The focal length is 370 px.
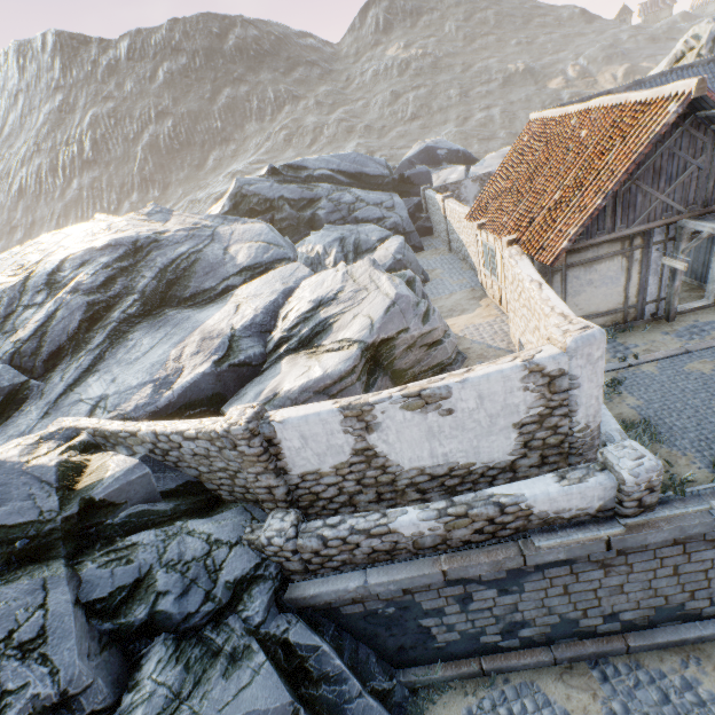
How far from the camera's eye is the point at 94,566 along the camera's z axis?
5914 mm

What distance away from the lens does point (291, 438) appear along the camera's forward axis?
667 centimetres

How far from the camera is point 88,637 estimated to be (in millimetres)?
5161

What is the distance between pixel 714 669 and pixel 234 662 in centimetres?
879

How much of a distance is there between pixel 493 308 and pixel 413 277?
12.6 ft

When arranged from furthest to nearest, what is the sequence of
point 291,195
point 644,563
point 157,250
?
point 291,195, point 157,250, point 644,563

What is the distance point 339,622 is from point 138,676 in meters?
3.59

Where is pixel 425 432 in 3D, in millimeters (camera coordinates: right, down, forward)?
(1245, 1375, 6687)

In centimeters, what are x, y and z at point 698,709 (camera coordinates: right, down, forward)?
(609, 629, 647)

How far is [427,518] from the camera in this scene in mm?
6490

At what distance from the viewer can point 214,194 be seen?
183 feet

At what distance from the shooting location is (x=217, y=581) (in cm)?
635

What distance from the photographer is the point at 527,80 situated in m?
66.7

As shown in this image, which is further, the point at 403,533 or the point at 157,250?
the point at 157,250

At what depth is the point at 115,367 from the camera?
454 inches

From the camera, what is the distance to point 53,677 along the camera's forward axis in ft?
15.0

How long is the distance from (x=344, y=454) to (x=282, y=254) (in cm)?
1214

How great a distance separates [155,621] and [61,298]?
39.0ft

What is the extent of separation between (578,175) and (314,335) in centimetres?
840

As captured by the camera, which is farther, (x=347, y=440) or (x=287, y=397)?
(x=287, y=397)

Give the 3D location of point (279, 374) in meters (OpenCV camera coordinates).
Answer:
(-2.23, 0.48, 10.43)

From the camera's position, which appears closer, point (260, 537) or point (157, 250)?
point (260, 537)

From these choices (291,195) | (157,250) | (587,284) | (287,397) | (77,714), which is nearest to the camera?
(77,714)
